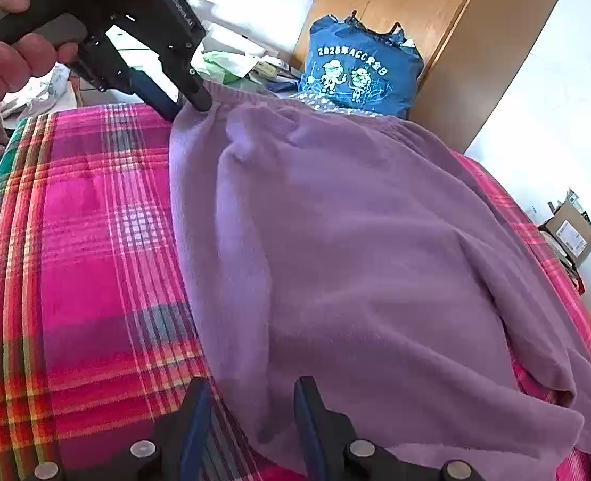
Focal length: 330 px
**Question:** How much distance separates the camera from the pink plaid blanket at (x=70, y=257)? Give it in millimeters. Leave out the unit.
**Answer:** 134

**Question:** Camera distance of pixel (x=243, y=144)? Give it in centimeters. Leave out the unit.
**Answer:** 22.7

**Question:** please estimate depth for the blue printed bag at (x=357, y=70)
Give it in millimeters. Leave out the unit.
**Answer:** 714

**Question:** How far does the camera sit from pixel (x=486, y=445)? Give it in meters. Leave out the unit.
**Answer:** 0.136

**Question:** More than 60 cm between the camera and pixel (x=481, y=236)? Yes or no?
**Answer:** no

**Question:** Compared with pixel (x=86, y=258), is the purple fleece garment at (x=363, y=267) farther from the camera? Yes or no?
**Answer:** yes

